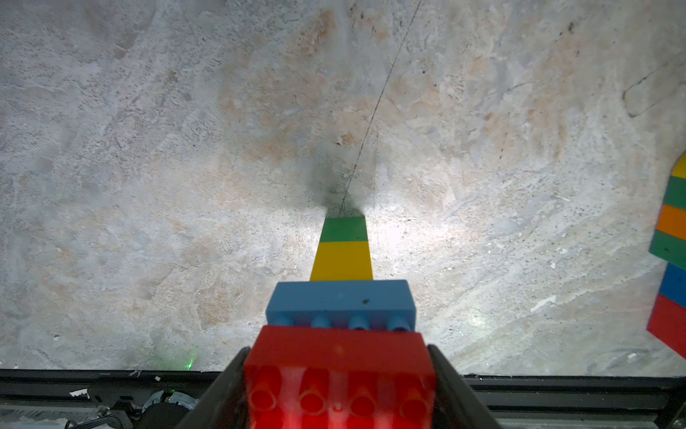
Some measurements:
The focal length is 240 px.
Query: Where along the depth axis is the red brick at column 336, row 393, counting from the camera?
Result: 0.077 metres
Query: Estimate how far from the lens the point at column 295, row 137 is.
Result: 0.168 metres
Query: What's the camera's distance to the point at column 464, row 202?
Result: 0.178 metres
Query: In this image, which is closer: the point at column 184, row 212 or the point at column 376, row 365?
Result: The point at column 376, row 365
